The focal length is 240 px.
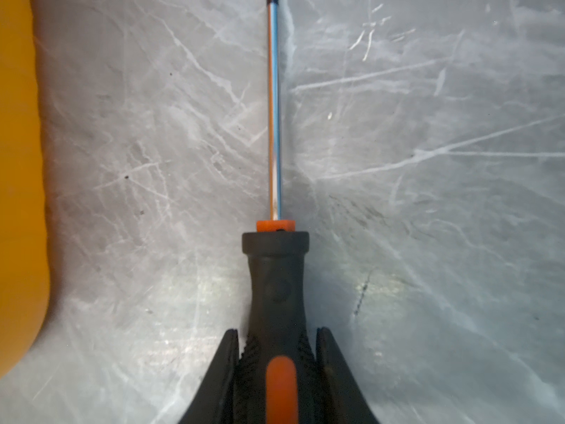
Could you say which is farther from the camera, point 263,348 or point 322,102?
point 322,102

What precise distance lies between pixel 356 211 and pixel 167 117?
0.093 metres

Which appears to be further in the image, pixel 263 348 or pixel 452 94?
pixel 452 94

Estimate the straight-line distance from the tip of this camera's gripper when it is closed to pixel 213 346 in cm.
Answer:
3.4

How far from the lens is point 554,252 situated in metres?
0.098

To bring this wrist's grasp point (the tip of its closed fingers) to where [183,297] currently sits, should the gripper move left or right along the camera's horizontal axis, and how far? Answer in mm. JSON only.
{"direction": "left", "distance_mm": 45}

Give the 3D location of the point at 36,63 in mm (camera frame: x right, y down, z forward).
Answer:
(-114, -65, 111)

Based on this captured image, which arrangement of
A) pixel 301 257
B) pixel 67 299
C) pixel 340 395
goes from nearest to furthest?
pixel 340 395
pixel 301 257
pixel 67 299

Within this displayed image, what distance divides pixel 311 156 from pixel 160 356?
0.108m

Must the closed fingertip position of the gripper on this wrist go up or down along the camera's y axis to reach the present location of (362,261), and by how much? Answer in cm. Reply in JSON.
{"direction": "up", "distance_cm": 2.8}

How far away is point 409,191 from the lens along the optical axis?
0.101m

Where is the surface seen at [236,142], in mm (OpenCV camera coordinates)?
(-21, -29, 106)

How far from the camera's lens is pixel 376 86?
102 mm

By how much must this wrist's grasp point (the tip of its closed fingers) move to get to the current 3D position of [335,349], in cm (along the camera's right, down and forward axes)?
(1.7, -0.7, -1.8)

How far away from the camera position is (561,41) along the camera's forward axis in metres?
0.097

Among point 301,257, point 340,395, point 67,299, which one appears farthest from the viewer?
point 67,299

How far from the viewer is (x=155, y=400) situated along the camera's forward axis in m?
0.110

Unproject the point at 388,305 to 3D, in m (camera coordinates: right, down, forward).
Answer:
(0.046, 0.037, 0.102)

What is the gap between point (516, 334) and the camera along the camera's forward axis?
9.9 cm

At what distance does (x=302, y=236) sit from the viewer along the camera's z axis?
8.8 cm

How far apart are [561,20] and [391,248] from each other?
0.380 feet

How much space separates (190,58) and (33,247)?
0.327ft

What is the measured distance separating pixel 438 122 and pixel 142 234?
139mm

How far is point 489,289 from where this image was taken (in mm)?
100

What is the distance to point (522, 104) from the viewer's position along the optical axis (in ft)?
0.322

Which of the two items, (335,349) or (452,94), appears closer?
(335,349)

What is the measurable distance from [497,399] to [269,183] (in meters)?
0.128
